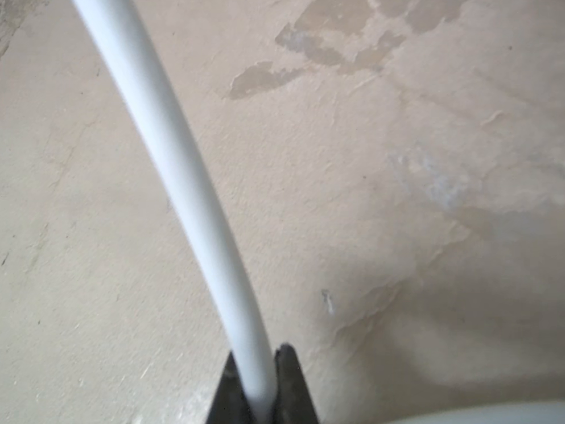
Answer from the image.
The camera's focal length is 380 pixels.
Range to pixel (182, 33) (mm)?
approximately 181mm
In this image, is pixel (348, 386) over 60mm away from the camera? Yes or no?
yes
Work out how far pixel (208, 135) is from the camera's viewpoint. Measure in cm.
approximately 16.2cm
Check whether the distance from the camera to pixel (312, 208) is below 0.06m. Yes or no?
no
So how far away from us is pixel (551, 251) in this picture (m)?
approximately 0.105m
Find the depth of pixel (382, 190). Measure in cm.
approximately 12.6cm
